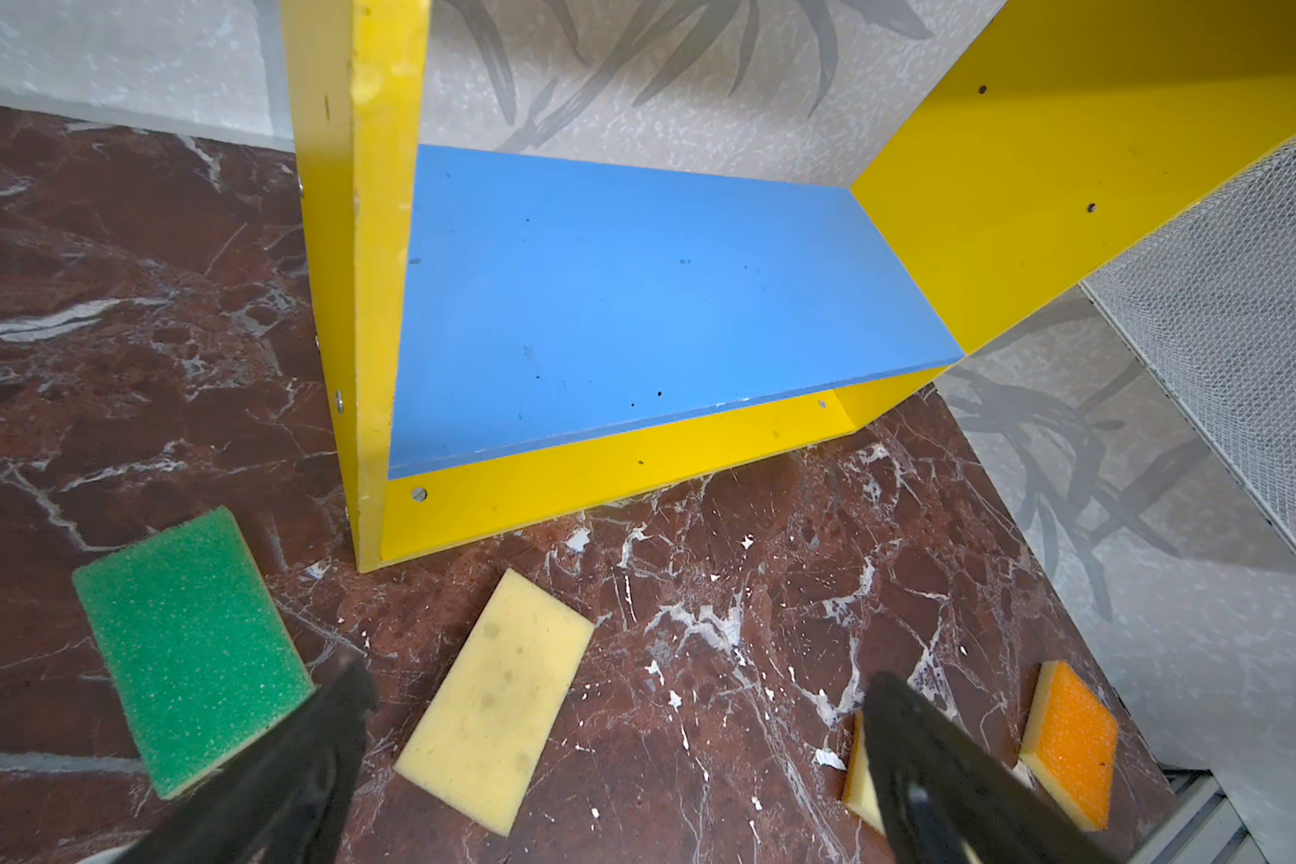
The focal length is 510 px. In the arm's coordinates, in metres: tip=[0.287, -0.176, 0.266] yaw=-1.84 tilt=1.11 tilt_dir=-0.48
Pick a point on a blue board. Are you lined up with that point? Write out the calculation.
Blue board: pixel (619, 299)
Spot straight below the gripper: (435, 760)
Offset right in the image ≈ 0.056 m
Offset up in the image ≈ 0.225 m
Image right, in the arm's axes = (cos(yaw), sin(yaw)) = (cos(-1.84), sin(-1.84)) = (-0.266, -0.964)
Image up, in the arm's axes = (-sin(yaw), cos(yaw)) = (0.964, -0.266)
Move = offset right × image right + offset up × image up = 0.056 × (-0.266, -0.964) + 0.225 × (0.964, -0.266) = (0.202, -0.114) m
Goal = tip + move = (0.287, -0.176) + (0.202, -0.114) = (0.489, -0.290) m
Length of the move = √(0.202² + (-0.114)²) = 0.232 m
Lined up (within 0.02 m)? 0.232 ≥ 0.02, so no
